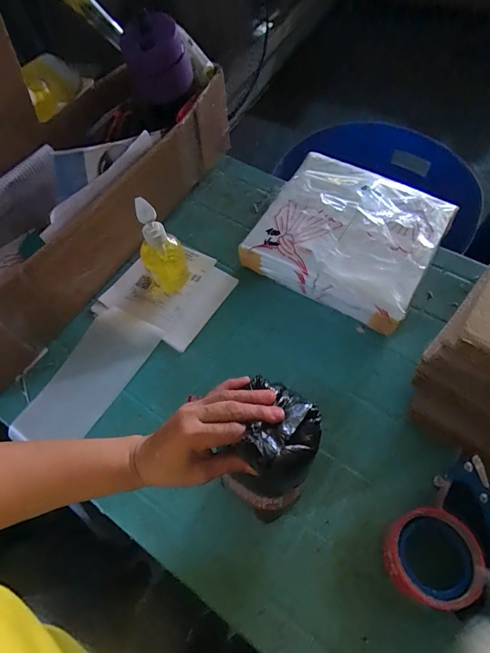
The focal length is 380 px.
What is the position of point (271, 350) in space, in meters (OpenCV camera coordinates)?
(0.039, 0.037, 0.561)

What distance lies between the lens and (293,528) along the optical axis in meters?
0.451

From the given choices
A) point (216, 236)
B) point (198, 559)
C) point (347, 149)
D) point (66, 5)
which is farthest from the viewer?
point (347, 149)

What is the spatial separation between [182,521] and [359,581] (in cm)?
21.4

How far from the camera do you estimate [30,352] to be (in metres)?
0.545

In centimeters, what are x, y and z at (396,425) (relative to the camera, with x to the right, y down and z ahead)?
(19.4, 12.7, 48.3)

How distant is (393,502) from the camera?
45.2cm

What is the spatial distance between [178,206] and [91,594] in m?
0.971

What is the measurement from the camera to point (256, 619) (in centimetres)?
40.4

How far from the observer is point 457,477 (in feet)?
1.366

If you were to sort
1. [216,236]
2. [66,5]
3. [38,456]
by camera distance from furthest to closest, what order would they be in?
[216,236], [66,5], [38,456]

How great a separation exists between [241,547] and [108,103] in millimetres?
684

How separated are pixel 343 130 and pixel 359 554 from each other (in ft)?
3.588

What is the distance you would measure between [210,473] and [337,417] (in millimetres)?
235

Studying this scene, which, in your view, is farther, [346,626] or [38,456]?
[346,626]

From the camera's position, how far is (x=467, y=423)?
0.441 m

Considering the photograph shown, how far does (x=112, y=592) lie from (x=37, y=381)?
0.724 meters

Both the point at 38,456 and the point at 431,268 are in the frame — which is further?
the point at 431,268

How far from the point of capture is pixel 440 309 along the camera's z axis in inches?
22.40

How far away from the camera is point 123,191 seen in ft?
1.738

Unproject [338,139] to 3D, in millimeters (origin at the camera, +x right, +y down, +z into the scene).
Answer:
(281, -560, 1124)

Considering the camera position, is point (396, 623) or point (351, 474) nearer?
point (396, 623)

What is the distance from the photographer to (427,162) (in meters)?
1.150
